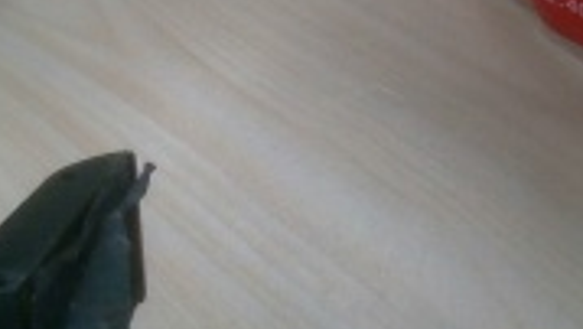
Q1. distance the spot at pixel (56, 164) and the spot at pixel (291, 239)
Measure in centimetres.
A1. About 6.5 centimetres.

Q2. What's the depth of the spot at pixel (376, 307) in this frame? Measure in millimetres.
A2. About 149 millimetres.

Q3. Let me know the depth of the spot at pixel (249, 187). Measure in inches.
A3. About 6.6 inches.

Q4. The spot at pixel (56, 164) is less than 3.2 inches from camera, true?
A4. No.

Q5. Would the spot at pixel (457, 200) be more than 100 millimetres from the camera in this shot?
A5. Yes.

